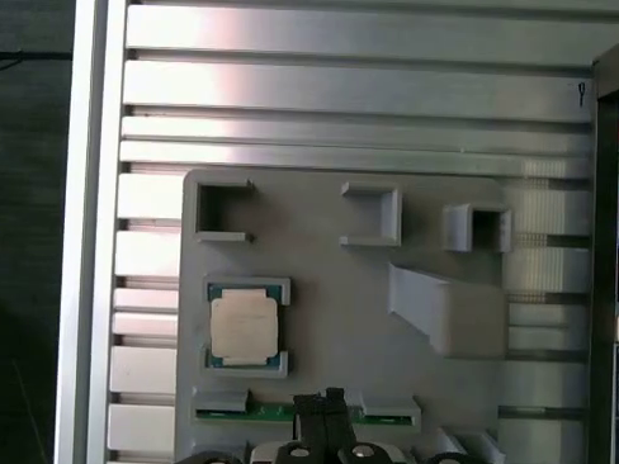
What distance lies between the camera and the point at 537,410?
35.6 centimetres

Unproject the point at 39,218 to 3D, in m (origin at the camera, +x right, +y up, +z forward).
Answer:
(-0.647, 0.032, 1.179)

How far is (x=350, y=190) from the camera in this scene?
1.034 feet

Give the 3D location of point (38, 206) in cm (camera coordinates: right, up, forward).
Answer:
(-65.2, 6.2, 118.0)

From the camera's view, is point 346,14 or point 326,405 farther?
point 346,14

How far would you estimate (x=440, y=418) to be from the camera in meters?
0.345

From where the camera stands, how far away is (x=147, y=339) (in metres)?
0.347

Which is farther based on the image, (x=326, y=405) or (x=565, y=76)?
(x=565, y=76)

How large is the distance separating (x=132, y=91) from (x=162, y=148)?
0.150 feet

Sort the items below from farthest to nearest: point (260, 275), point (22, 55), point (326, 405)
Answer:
point (22, 55), point (260, 275), point (326, 405)

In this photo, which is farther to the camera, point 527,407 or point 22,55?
point 22,55

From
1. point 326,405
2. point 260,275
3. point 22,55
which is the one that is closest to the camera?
point 326,405

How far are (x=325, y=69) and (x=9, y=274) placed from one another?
1.121 meters

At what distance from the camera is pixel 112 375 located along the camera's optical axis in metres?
0.344

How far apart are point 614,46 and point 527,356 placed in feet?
0.694

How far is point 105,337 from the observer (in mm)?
344

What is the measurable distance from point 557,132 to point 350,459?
1.051 ft

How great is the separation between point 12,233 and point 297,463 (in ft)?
4.230

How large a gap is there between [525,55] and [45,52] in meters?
1.125

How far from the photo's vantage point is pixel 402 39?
0.351m

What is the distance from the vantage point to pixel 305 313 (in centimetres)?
34.1

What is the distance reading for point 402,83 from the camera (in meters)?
0.351

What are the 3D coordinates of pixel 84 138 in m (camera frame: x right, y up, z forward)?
(-0.157, 0.065, 0.342)
